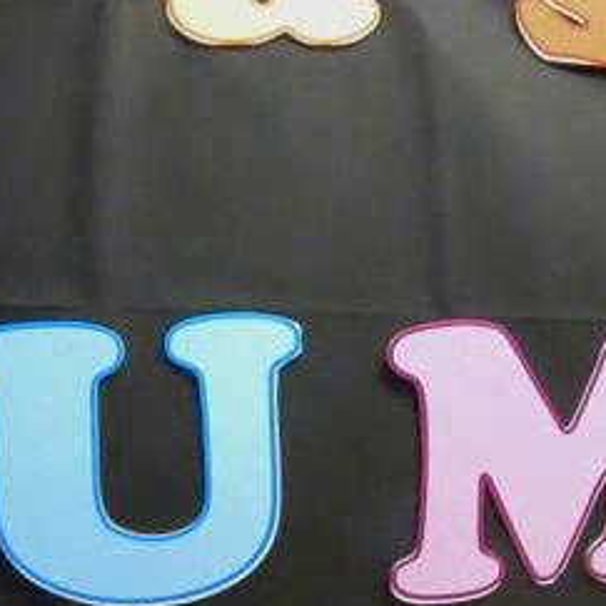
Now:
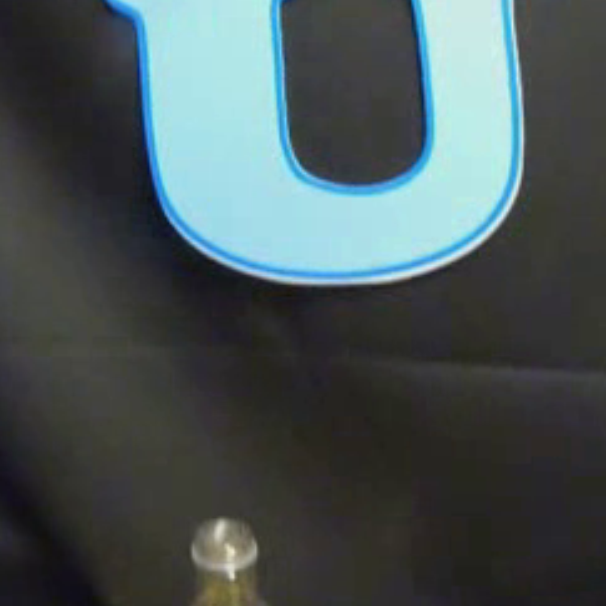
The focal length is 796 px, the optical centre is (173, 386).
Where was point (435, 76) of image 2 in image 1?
[214, 448]
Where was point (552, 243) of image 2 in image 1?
[305, 567]
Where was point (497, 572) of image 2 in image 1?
out of view
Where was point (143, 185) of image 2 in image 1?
out of view
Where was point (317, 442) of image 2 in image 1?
out of view
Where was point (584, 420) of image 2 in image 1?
out of view
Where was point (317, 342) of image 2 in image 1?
out of view
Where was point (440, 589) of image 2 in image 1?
out of view
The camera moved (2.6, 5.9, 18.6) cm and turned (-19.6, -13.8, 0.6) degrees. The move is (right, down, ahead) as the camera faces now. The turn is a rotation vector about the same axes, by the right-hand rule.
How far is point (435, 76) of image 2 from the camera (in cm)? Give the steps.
Match in image 1: (214, 448)
Lens distortion: too large to triangulate
Depth by eye: about 50.5 cm
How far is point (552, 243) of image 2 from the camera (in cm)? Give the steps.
Match in image 1: (305, 567)
Lens distortion: too large to triangulate
Depth by eye: about 51.5 cm
